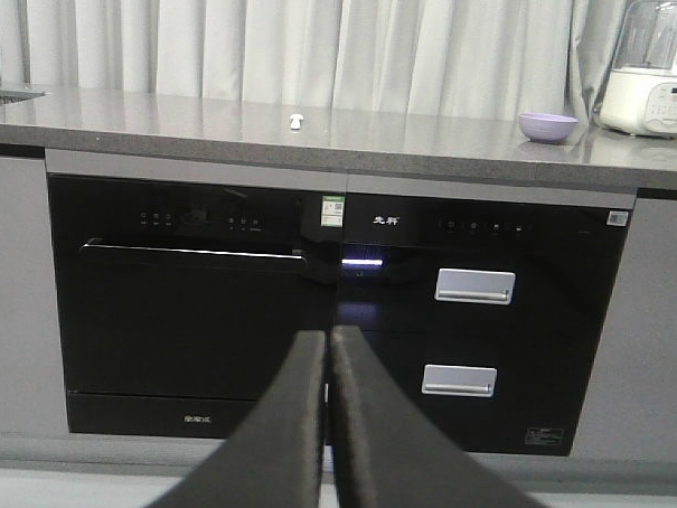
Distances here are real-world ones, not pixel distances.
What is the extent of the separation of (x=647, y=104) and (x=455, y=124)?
49.4 centimetres

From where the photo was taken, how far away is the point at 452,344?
1.26 m

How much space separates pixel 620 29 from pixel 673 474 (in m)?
1.20

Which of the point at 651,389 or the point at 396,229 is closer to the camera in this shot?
the point at 396,229

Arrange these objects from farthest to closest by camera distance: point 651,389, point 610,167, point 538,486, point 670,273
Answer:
point 538,486
point 651,389
point 670,273
point 610,167

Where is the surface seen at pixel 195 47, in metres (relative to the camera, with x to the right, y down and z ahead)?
(-0.414, -0.597, 1.582)

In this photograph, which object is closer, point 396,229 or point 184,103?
point 396,229

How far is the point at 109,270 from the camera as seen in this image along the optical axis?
1.14m

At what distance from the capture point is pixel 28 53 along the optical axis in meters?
1.57

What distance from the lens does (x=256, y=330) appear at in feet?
3.99

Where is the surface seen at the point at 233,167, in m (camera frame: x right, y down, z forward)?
(-0.206, -0.169, 1.078)

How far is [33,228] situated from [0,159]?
0.14 meters

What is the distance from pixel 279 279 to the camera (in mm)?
1173

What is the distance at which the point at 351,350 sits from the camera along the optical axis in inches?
4.24

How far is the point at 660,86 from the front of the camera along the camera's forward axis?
1.46m

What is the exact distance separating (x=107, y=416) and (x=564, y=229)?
1.07 m

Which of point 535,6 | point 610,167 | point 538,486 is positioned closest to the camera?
point 610,167

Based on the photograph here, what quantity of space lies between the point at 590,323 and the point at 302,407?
4.248 feet

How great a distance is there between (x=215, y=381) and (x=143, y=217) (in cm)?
40.4

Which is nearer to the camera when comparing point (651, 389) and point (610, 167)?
point (610, 167)

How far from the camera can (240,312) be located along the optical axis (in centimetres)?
119.7

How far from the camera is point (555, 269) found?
47.17 inches

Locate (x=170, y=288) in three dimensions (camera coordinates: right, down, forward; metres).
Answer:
(-0.350, 0.071, 1.163)
